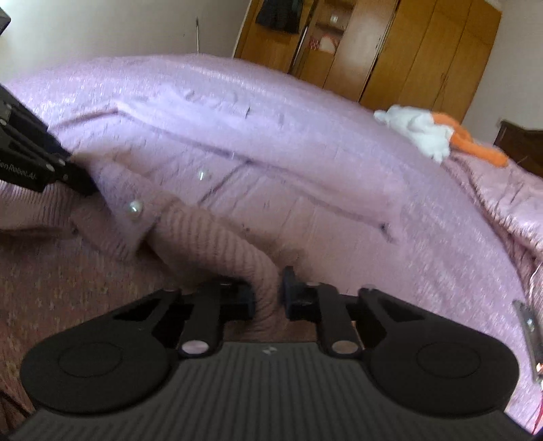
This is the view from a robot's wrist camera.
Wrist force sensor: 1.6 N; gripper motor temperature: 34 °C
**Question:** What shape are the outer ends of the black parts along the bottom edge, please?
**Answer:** Rounded

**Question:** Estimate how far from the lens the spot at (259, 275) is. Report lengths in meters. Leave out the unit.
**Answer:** 0.11

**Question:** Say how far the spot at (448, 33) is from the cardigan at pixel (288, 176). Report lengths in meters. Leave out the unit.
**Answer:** 3.19

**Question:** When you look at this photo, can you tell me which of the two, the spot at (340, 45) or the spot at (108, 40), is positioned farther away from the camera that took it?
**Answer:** spot at (340, 45)

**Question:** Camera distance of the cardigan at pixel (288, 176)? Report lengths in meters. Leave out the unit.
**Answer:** 0.31

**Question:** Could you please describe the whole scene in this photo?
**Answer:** A pinkish fabric item is spread over a surface covered in a pink cloth with small dark specks, and part of it is bunched up at a black gripper in the foreground. Another black mechanical part reaches in from the left, and a pale item with something orange beside it lies towards the upper right. Wooden panels and a light wall are visible in the background.

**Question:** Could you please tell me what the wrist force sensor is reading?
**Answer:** The wrist force sensor is reading 1.6 N.

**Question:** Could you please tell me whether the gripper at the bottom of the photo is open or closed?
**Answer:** Closed on the fabric

